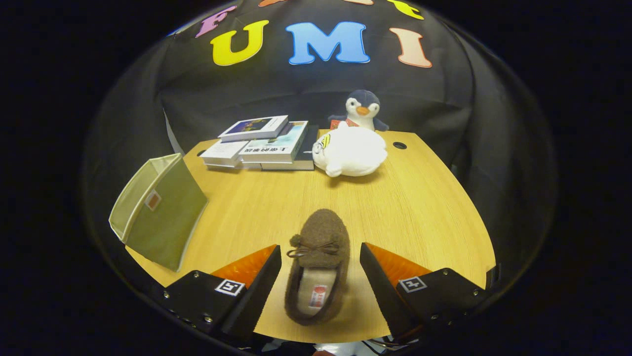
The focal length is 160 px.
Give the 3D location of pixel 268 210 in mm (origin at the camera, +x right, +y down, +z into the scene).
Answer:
(-121, 71, 358)

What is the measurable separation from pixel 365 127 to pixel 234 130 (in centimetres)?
47.0

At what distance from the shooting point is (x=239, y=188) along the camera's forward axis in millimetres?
420

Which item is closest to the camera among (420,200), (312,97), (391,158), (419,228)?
(419,228)

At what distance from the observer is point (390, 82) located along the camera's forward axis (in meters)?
0.520

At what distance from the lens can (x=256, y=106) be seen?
0.662m

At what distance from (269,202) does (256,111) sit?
23.28 inches

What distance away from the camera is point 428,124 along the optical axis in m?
0.589

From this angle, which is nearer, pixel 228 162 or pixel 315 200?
pixel 315 200

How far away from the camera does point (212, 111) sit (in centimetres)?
65.5

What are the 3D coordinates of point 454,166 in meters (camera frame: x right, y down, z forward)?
(0.663, -0.099, 0.598)

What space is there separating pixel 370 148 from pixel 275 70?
0.600 m

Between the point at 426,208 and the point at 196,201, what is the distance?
1.900 ft

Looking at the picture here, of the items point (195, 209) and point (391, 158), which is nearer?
point (195, 209)

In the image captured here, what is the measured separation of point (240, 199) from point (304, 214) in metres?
0.184

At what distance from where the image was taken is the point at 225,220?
340 millimetres

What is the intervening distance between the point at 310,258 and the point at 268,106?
2.478ft

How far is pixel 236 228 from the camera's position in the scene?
0.323 m

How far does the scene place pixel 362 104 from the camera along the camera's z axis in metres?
0.396

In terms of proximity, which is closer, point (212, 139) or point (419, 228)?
point (419, 228)

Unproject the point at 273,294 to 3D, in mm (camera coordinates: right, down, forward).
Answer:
(-85, 224, 214)

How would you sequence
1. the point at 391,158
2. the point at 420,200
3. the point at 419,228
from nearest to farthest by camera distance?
the point at 419,228 < the point at 420,200 < the point at 391,158

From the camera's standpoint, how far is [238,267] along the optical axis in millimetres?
94
